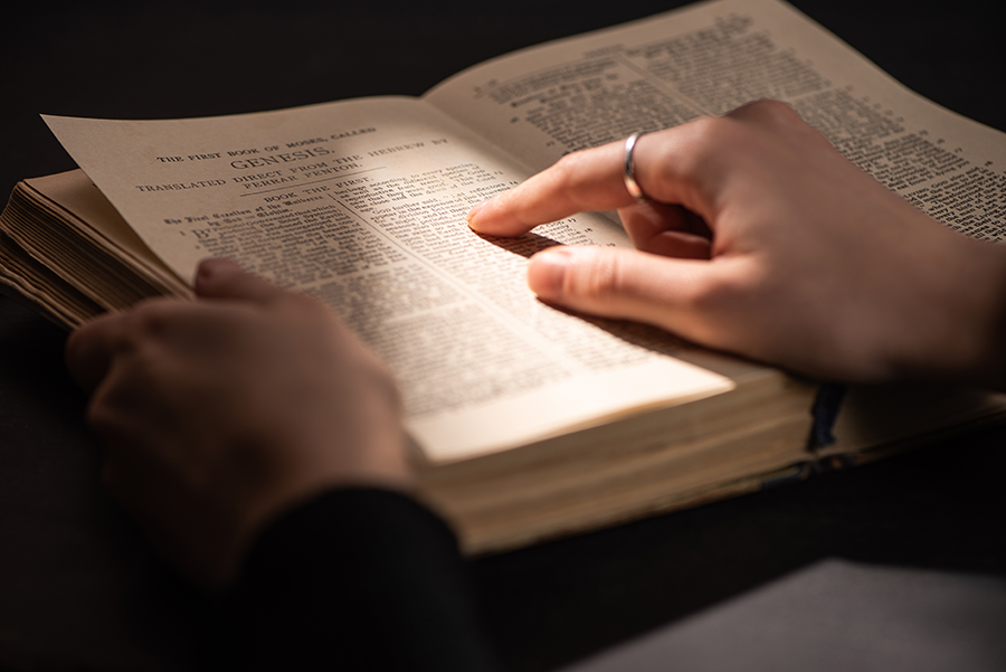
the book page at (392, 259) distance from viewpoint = 14.1 inches.
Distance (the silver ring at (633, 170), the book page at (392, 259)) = 2.8 inches.
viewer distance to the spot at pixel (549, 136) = 17.9 inches.
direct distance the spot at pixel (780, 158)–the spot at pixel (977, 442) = 3.7 inches.
